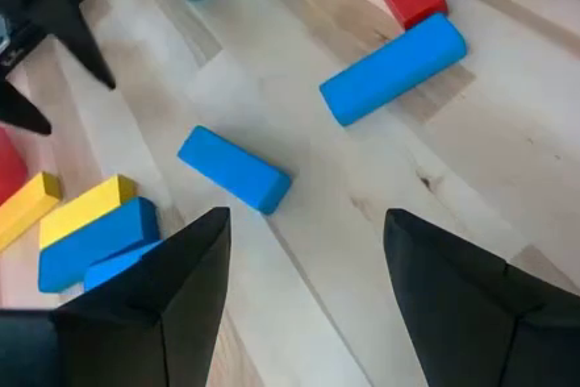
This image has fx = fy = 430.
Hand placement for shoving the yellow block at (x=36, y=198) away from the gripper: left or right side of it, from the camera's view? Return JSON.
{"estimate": "right"}
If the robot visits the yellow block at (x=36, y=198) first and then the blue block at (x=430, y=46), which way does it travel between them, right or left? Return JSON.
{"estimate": "right"}
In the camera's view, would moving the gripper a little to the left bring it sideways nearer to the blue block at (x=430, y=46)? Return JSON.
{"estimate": "no"}
